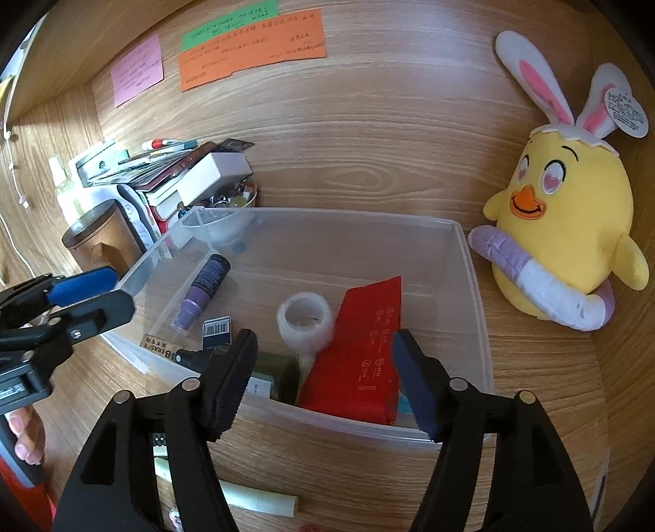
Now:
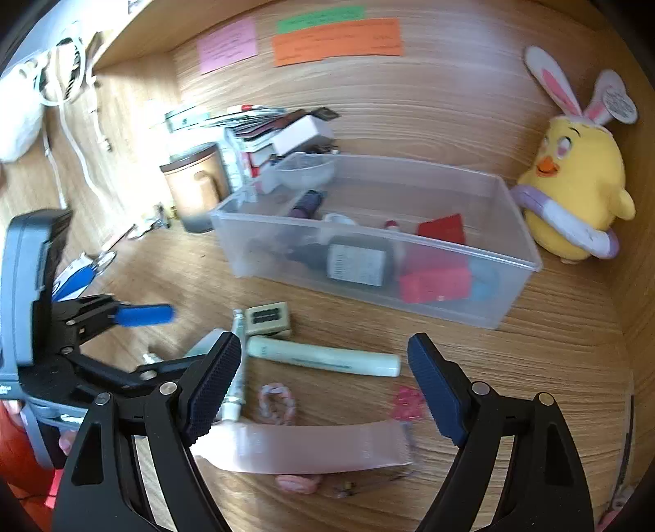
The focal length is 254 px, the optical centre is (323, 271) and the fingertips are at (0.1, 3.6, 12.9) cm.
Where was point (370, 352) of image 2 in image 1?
[264, 490]
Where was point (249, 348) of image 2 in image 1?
[156, 468]
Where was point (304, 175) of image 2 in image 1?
[210, 231]
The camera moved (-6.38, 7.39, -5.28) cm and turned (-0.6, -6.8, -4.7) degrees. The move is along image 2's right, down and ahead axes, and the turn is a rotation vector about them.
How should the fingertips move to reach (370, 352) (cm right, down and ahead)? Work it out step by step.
Same point in image 1: (264, 490)
Lens distortion: too large to triangulate
Estimated depth ≈ 15.9 cm
Right of the camera ≈ 3.1 cm
Down from the camera ≈ 5.3 cm
From the fingertips = (right, down, depth) - fingertips = (3.1, 5.3, 15.9) - (0.1, 3.6, 12.9) = (3.0, 1.7, 3.0) cm
Between the fingers? no
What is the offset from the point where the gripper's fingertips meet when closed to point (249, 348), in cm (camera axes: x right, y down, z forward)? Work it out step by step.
Same point in image 1: (156, 468)
Lens distortion: too large to triangulate
Estimated depth ≈ 17.4 cm
Right of the camera ≈ -5.4 cm
Down from the camera ≈ 5.6 cm
From the fingertips = (right, down, depth) - fingertips = (-5.4, 5.6, 17.4) - (0.1, 3.6, 12.9) = (-5.5, 2.0, 4.5) cm
Between the fingers? no
